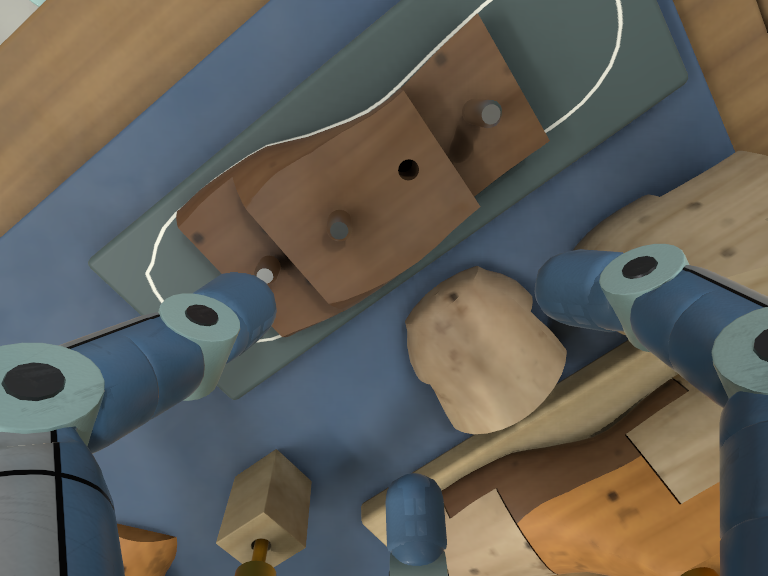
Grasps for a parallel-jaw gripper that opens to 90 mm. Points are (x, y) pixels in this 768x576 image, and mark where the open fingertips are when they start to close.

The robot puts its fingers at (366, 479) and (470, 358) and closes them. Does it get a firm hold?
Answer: No

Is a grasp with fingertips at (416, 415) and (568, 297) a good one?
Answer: Yes

